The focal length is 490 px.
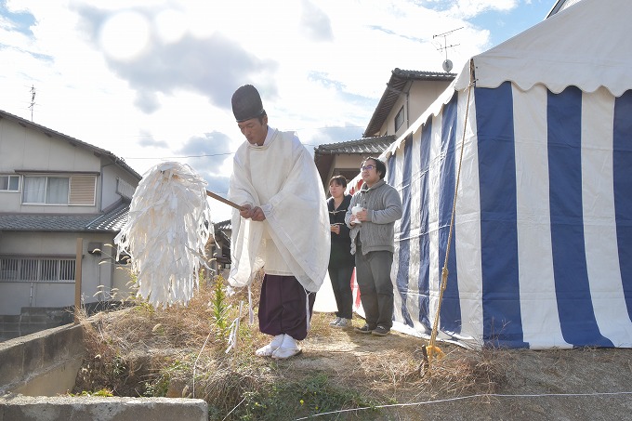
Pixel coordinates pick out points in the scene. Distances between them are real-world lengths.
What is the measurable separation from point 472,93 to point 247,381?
2.60 metres

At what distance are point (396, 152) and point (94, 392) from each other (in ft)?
13.5

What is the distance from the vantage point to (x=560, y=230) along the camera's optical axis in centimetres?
367

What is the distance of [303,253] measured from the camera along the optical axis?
134 inches

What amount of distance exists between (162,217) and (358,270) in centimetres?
220

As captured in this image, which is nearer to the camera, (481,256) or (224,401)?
(224,401)

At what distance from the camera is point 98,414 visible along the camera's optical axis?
2.32m

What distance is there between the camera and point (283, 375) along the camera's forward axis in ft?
9.46

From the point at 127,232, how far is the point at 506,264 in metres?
2.61

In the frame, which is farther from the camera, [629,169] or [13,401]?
[629,169]

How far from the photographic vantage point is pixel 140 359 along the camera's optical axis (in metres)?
3.36

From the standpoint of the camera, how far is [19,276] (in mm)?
16703

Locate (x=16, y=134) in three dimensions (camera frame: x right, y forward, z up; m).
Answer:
(-11.12, 18.14, 2.83)

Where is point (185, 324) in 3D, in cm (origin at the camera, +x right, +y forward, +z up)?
(-106, 398, -93)

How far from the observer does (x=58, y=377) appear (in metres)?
3.38

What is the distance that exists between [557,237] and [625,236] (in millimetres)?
569

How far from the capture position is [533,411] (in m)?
2.61

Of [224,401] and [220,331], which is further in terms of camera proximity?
[220,331]

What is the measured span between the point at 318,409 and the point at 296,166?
170 centimetres

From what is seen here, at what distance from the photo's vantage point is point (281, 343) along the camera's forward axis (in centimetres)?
335

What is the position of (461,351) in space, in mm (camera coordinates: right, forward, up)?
(992, 3336, -964)

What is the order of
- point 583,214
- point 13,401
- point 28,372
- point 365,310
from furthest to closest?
point 365,310 > point 583,214 > point 28,372 > point 13,401

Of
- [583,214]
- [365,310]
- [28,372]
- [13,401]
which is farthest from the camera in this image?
[365,310]
